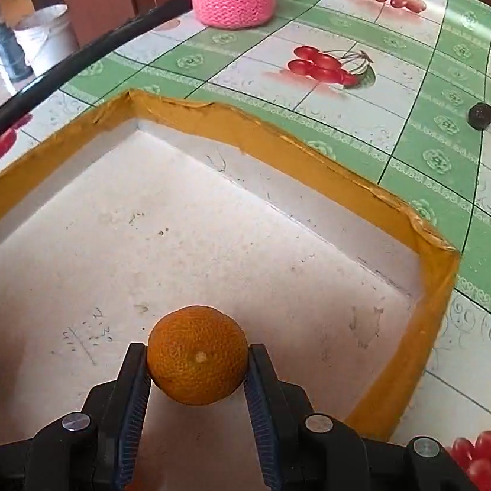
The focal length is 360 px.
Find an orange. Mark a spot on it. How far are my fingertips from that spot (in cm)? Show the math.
Where the fingertips would meet: pixel (195, 360), depth ≈ 12.9 cm
Orange: pixel (196, 352), depth ≈ 10.4 cm
Ahead = object depth − fingertip depth = 10.4 − 12.9 = -2.5 cm
Right of the fingertips ≈ 0.0 cm
Down from the fingertips ≈ -1.0 cm
Total distance = √(ahead² + right² + down²) = √((-2.5)² + 0.0² + (-1.0)²) = 2.7 cm
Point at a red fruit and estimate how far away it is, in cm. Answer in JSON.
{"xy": [299, 66], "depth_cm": 23.7}
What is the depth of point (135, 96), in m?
0.184
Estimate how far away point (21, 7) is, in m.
1.472
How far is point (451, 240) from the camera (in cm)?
15.3
